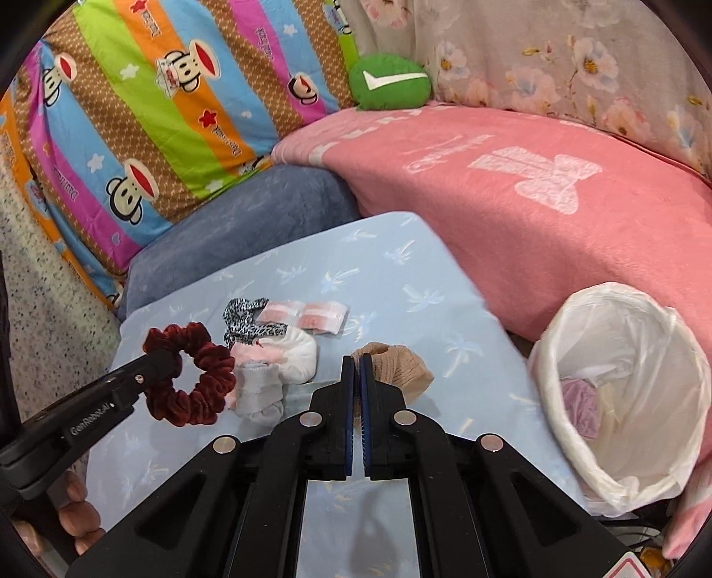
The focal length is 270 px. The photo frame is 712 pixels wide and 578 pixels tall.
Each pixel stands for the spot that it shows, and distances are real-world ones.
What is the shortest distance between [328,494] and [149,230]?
0.989 metres

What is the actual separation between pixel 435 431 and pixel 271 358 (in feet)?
0.738

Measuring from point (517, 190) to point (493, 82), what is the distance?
768 mm

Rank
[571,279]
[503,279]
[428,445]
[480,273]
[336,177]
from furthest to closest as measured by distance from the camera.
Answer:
[336,177] > [480,273] > [503,279] > [571,279] > [428,445]

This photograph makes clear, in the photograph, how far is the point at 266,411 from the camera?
0.226 metres

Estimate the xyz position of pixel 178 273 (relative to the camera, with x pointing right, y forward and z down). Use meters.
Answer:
(-0.441, 0.574, -0.065)

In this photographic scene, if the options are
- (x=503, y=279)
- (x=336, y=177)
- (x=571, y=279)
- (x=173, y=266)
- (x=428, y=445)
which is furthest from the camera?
(x=336, y=177)

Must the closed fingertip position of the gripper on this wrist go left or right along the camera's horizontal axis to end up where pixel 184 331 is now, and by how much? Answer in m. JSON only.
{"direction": "left", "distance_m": 0.127}

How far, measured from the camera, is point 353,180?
25.41 inches

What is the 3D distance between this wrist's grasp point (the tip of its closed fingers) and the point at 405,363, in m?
0.030

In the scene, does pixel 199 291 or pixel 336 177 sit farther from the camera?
pixel 336 177

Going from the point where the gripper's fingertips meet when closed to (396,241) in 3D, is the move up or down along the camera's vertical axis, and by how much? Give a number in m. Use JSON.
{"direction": "up", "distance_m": 0.122}

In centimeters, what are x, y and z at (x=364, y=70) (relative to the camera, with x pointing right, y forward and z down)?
(3.0, 87.6, -97.9)

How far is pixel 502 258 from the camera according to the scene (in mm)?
386

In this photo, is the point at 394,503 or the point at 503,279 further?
the point at 503,279

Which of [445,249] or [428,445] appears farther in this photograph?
[445,249]

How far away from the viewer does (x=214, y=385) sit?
0.553ft

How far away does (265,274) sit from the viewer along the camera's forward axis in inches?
16.79

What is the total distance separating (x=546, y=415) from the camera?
18.2 cm

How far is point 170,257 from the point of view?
0.610 meters

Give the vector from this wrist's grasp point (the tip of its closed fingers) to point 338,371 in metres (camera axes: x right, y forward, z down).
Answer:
(-0.020, 0.146, 0.037)

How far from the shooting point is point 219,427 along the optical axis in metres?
0.256

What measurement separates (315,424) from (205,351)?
0.140 m

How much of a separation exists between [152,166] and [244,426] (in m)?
0.892

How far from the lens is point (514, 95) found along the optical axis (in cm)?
65.7

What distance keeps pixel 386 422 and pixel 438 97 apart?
4.216ft

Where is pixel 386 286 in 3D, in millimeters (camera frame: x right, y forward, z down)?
(35, 342, -16)
